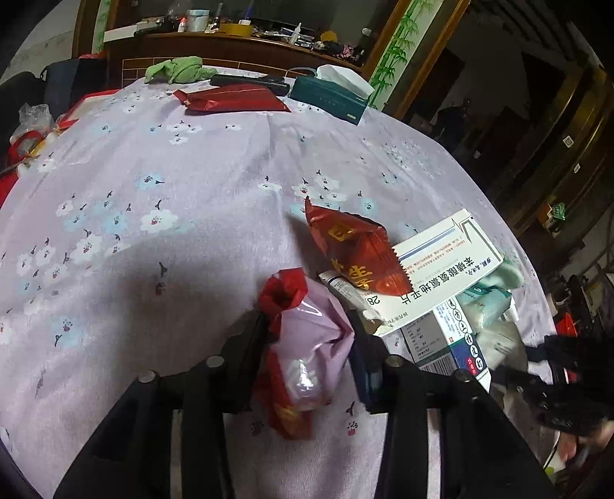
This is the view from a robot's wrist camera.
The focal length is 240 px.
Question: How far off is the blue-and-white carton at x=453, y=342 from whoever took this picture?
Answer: roughly 119 mm

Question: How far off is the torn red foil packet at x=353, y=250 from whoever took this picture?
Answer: roughly 123 mm

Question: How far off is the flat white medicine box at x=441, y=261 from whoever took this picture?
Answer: roughly 130 mm

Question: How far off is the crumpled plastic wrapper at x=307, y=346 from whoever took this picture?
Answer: roughly 83 mm

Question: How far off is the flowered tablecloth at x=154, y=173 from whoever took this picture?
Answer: roughly 164 mm

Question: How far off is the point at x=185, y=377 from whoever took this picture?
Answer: roughly 64 mm

